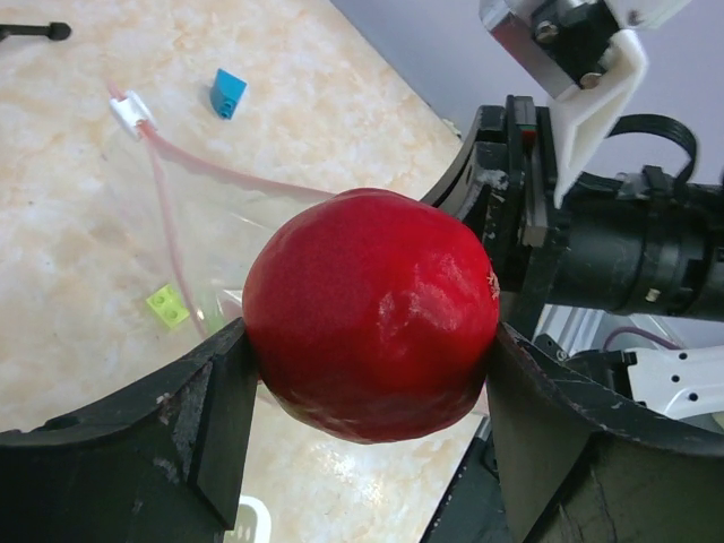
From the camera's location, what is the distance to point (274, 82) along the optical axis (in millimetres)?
574

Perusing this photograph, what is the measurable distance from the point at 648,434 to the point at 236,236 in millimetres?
451

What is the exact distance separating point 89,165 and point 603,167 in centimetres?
61.9

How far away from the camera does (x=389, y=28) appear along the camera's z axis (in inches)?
27.72

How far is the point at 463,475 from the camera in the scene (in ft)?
1.670

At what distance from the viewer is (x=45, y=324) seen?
1.253 ft

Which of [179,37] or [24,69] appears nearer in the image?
[24,69]

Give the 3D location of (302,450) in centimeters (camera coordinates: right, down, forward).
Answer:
(-5.3, 16.2, 44.2)

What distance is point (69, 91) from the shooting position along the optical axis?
45.4 centimetres

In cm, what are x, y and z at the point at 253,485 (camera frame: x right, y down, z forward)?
(-9.1, 18.1, 41.2)

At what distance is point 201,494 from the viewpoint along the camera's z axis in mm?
92

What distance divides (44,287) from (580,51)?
0.411m

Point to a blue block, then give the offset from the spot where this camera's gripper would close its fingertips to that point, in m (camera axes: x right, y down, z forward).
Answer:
(229, 93), offset (-0.138, -0.201, 0.351)

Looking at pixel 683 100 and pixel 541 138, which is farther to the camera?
pixel 683 100

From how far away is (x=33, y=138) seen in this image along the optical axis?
42.5 centimetres

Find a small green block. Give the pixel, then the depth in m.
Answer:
(167, 306), 0.430 m

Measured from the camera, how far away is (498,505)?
0.512 meters

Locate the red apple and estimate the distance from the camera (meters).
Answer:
(371, 315), 0.111 meters

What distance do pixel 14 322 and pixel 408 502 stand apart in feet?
1.230
